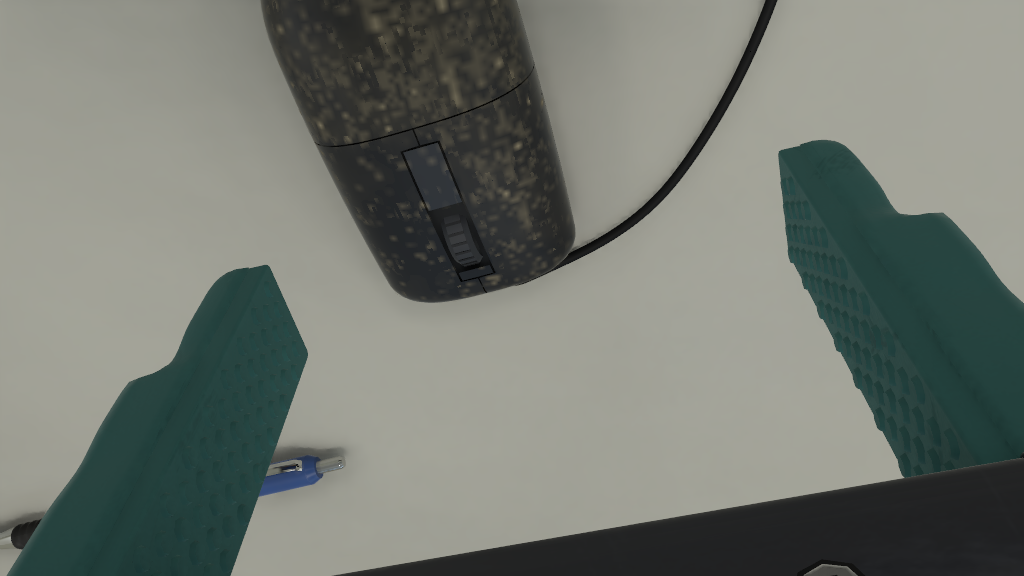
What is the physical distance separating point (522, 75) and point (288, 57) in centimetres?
5.4

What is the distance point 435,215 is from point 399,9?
0.171ft

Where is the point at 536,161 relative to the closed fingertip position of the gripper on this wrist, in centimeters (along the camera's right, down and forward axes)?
(0.3, -2.6, 6.7)

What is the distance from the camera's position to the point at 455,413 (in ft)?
0.96

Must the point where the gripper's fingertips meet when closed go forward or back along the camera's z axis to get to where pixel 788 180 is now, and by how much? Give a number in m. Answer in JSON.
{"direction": "back", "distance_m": 0.018}

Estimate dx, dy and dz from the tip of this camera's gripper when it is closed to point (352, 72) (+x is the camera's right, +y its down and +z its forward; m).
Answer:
(-0.038, -0.043, 0.047)

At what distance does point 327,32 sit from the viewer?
19.6cm

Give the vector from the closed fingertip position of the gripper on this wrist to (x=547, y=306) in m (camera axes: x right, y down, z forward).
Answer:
(0.008, 0.011, 0.118)

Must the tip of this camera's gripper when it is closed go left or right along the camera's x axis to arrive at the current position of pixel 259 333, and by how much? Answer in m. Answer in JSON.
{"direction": "left", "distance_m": 0.043}

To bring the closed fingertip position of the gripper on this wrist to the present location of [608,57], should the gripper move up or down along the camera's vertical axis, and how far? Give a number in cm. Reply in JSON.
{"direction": "up", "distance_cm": 5.5}

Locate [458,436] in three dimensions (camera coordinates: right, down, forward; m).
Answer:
(-0.018, 0.049, 0.297)

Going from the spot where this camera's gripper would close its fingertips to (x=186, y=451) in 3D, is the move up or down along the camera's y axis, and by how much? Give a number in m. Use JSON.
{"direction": "down", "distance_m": 0.026}

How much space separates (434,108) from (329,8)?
0.03 metres

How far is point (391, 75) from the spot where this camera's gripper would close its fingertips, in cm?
6.9

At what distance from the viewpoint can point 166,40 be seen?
0.23 meters

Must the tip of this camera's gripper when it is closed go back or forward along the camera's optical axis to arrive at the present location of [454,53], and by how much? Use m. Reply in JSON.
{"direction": "forward", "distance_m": 0.045}

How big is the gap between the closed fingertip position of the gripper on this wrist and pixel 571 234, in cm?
8.9

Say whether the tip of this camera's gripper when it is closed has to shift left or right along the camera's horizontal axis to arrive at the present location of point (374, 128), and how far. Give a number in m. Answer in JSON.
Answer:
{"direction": "left", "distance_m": 0.034}

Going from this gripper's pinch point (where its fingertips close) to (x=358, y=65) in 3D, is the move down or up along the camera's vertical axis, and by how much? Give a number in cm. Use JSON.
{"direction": "up", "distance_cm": 4.4}

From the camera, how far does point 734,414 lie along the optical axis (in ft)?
0.95
